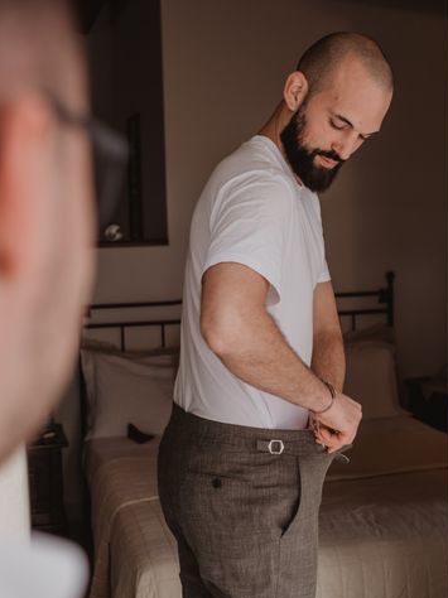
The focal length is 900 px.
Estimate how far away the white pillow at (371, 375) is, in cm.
389.3
